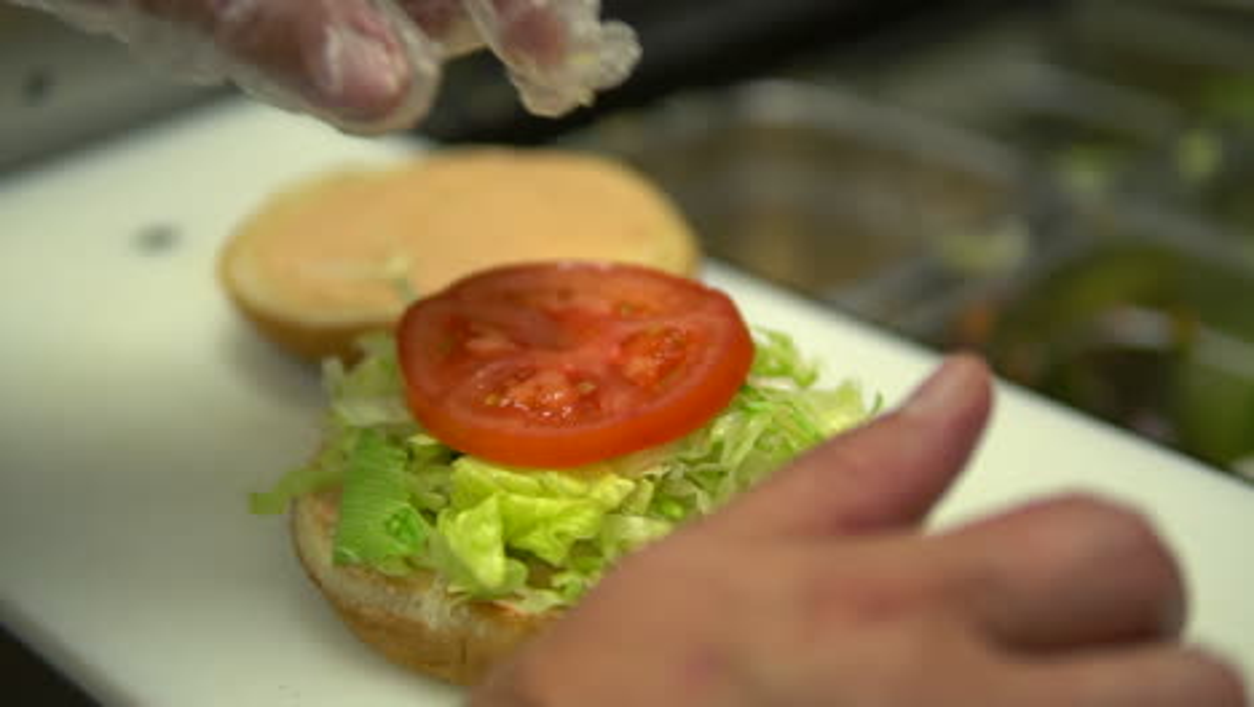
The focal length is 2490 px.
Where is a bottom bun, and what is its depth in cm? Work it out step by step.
Location: (408, 606)
Edges: (293, 536), (502, 660)
Size in pixels = sqrt((502 - 293)^2 + (660 - 536)^2) = 243 px
Actual size: about 4.9 cm
Distance from the camera = focal length * actual size / size in pixels = 2490 * 4.9 / 243 = 50.2 cm
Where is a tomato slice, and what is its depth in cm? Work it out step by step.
Location: (569, 362)
Edges: (403, 370), (751, 352)
Size in pixels = sqrt((751 - 403)^2 + (370 - 352)^2) = 348 px
Actual size: about 7.2 cm
Distance from the camera = focal length * actual size / size in pixels = 2490 * 7.2 / 348 = 51.5 cm
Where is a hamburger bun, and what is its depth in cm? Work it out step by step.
Location: (435, 234)
Edges: (221, 277), (665, 196)
Size in pixels = sqrt((665 - 221)^2 + (277 - 196)^2) = 451 px
Actual size: about 11.5 cm
Distance from the camera = focal length * actual size / size in pixels = 2490 * 11.5 / 451 = 63.5 cm
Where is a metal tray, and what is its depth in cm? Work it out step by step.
Location: (831, 194)
Edges: (569, 140), (1035, 247)
Size in pixels = sqrt((1035 - 569)^2 + (247 - 140)^2) = 478 px
Actual size: about 15.6 cm
Distance from the camera = focal length * actual size / size in pixels = 2490 * 15.6 / 478 = 81.3 cm
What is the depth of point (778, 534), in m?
0.40
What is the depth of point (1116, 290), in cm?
74.6
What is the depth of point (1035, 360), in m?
0.72
